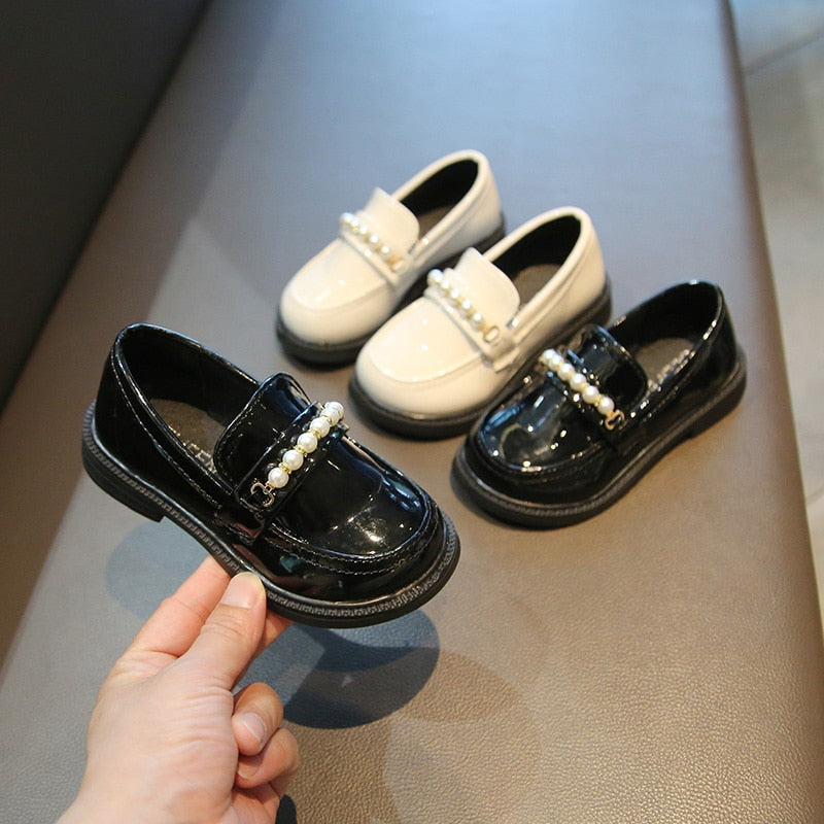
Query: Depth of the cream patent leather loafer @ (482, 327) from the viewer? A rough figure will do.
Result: About 55 cm.
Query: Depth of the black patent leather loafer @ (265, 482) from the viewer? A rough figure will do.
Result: About 46 cm.
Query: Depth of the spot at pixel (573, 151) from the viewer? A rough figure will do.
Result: About 71 cm.
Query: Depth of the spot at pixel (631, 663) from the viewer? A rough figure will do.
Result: About 49 cm.
